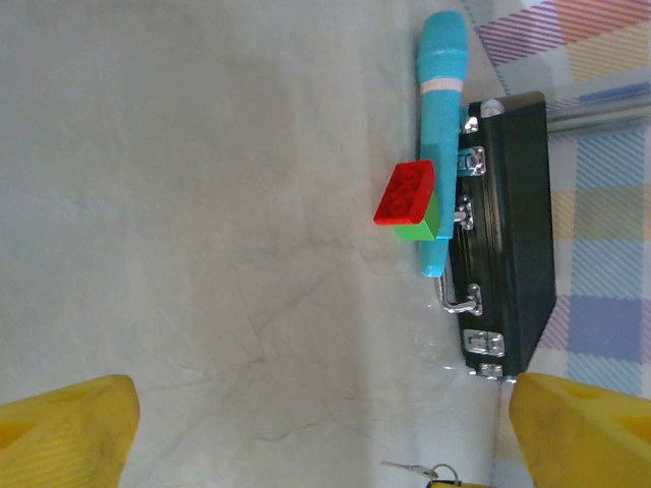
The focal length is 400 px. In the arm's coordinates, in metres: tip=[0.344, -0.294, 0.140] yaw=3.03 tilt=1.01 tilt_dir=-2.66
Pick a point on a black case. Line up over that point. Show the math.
Black case: pixel (509, 224)
Going straight down, the gripper lands at: (97, 339)
Offset right in the picture ≈ 0.344 m
Offset up in the picture ≈ 0.066 m
Picture right, in the arm's axes = (cos(yaw), sin(yaw)) = (cos(3.03), sin(3.03)) = (-0.994, 0.111)
Picture up, in the arm's axes = (-sin(yaw), cos(yaw)) = (-0.111, -0.994)
Move = offset right × picture right + offset up × picture up = 0.344 × (-0.994, 0.111) + 0.066 × (-0.111, -0.994) = (-0.349, -0.027) m
Target = tip + move = (0.344, -0.294) + (-0.349, -0.027) = (-0.005, -0.321) m
Length of the move = √((-0.349)² + (-0.027)²) = 0.350 m
Lined up to begin with (within 0.02 m)? 0.350 ≥ 0.02, so no
